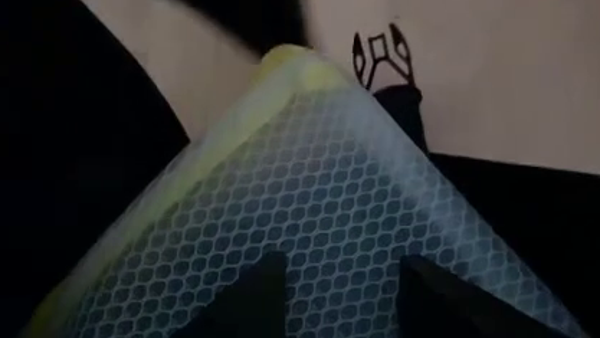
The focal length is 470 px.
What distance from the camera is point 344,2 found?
238 mm

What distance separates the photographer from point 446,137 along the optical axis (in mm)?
201

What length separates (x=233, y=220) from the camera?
0.367 feet

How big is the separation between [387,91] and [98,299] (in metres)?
0.154

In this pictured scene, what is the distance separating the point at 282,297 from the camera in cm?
8.8

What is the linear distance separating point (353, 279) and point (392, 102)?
124 millimetres

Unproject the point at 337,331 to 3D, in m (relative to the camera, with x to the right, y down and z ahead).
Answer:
(0.008, 0.036, 0.101)

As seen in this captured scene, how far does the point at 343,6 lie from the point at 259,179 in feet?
0.497

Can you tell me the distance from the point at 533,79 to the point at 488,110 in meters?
0.024

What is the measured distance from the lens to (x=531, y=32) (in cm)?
21.3

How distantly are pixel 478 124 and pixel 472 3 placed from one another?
0.064 m

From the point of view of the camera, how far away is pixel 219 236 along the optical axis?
111 mm

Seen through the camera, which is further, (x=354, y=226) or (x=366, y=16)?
(x=366, y=16)

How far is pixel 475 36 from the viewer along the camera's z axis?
217 mm

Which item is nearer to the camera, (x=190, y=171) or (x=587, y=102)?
(x=190, y=171)

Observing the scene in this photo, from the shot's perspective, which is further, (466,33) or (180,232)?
(466,33)

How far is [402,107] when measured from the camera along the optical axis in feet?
0.690

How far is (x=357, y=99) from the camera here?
0.125m

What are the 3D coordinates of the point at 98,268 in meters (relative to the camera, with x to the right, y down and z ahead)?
(-0.048, 0.024, 0.109)

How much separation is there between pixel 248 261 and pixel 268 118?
0.038 metres

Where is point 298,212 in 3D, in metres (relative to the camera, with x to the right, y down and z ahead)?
(0.000, 0.010, 0.112)
